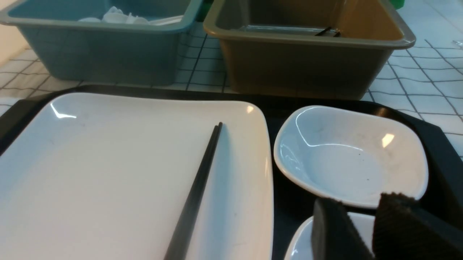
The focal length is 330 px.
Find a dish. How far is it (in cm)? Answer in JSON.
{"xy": [349, 154], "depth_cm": 32.1}
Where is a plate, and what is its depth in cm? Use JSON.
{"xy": [100, 161], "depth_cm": 31.2}
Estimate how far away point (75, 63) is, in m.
0.406
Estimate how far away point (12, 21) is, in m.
0.362
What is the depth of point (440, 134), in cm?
31.5
